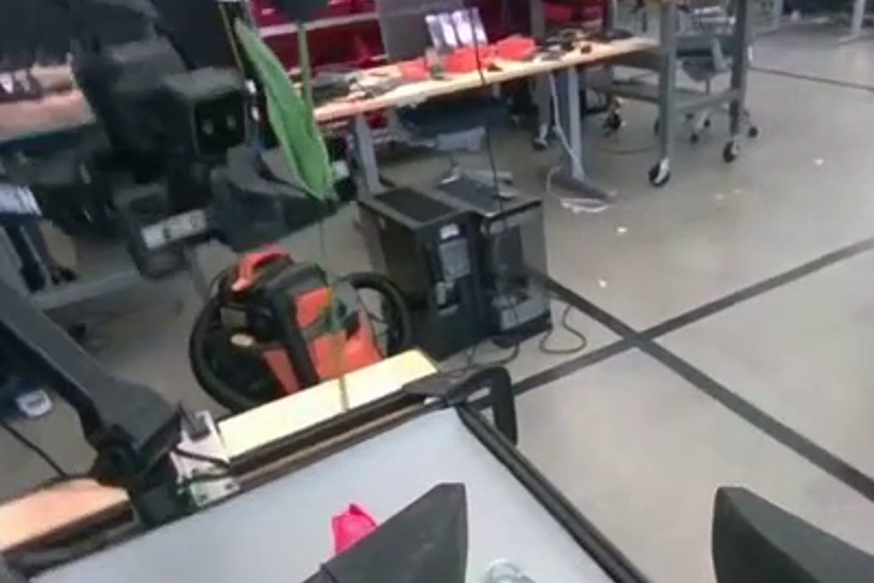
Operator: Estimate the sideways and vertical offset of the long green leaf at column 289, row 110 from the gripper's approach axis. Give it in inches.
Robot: left: 5.9 inches, then up: 2.5 inches
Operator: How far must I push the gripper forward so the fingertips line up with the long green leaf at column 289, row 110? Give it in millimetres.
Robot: 347 millimetres
